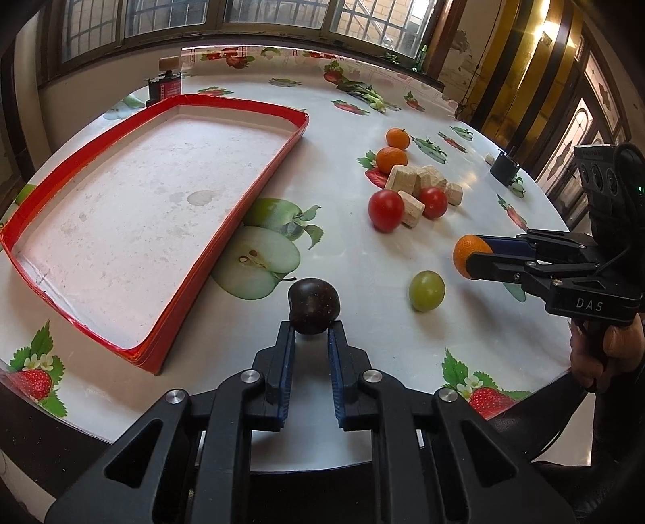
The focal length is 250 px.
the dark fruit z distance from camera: 0.11 metres
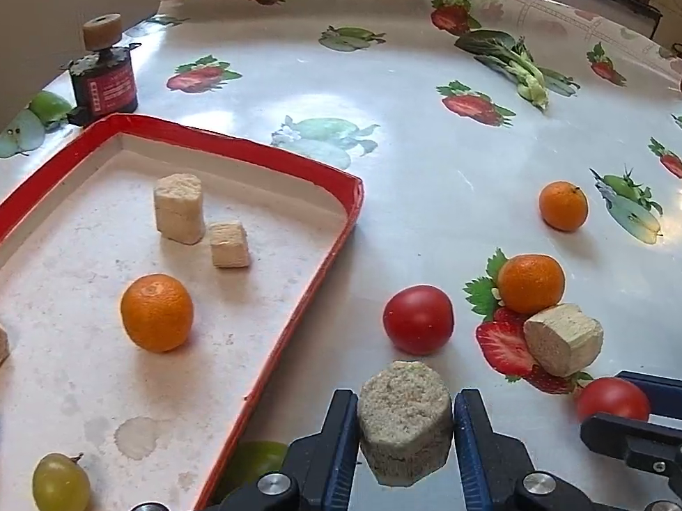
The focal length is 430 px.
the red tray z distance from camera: 0.24 metres
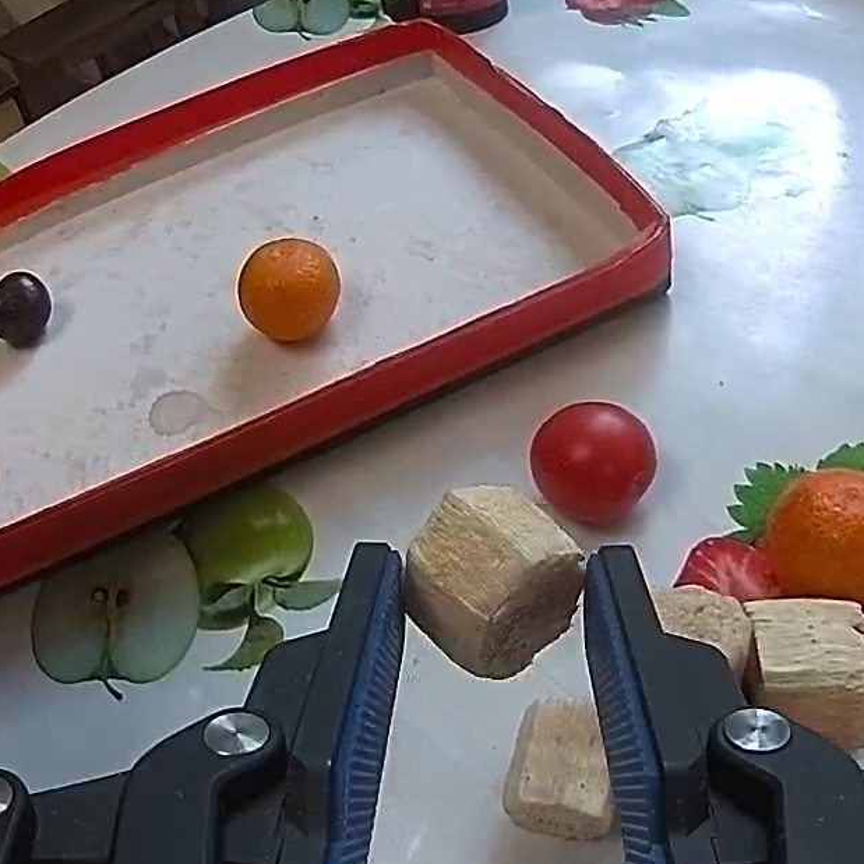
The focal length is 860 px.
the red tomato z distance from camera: 0.22 metres
